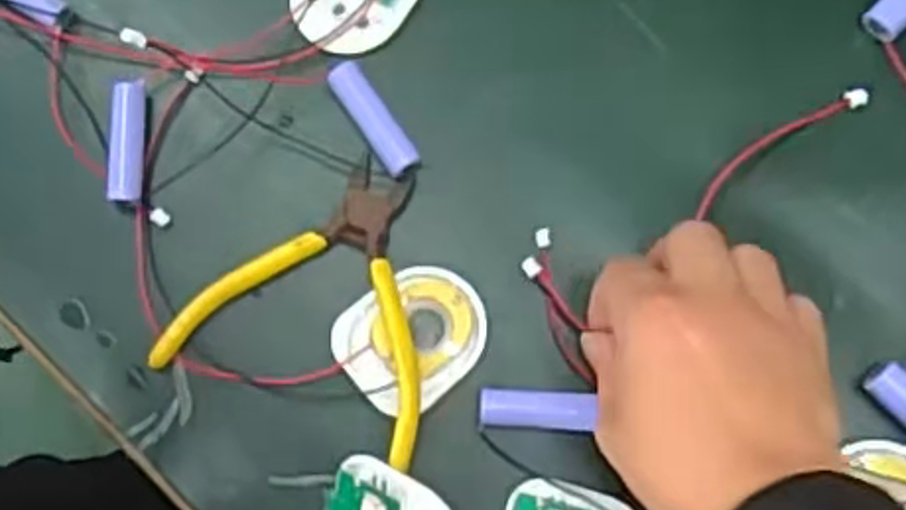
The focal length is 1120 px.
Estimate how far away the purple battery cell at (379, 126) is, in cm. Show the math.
Opposite edges: (336, 64), (410, 172)
Real size parallel to the image plane ≈ 5.3 cm
Size in the image = √((410 − 336)² + (172 − 64)²) = 131 px
Depth = focal length × real size / size in the image = 1120 × 5.3 / 131 = 45.3 cm
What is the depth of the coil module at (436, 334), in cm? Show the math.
Opposite edges: (353, 385), (475, 289)
Real size parallel to the image plane ≈ 6.1 cm
Size in the image = √((475 − 353)² + (385 − 289)²) = 155 px
Depth = focal length × real size / size in the image = 1120 × 6.1 / 155 = 44.1 cm
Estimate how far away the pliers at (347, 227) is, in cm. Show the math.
Opposite edges: (404, 176), (402, 472)
Real size parallel to the image plane ≈ 11.5 cm
Size in the image = √((404 − 402)² + (472 − 176)²) = 296 px
Depth = focal length × real size / size in the image = 1120 × 11.5 / 296 = 43.5 cm
